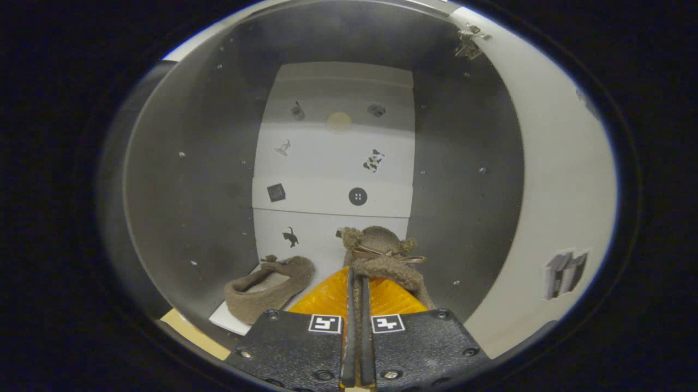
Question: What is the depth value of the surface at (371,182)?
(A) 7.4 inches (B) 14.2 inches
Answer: B

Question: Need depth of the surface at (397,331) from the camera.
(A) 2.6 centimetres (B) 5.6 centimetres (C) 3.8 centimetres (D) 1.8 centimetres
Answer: B

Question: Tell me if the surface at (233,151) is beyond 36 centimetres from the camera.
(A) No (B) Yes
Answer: A

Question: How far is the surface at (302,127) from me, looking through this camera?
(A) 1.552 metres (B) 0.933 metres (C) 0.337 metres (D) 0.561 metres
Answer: C

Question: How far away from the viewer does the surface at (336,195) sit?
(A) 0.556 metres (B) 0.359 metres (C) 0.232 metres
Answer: B

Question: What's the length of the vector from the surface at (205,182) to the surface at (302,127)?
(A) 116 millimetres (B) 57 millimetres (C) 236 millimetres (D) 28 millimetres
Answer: C

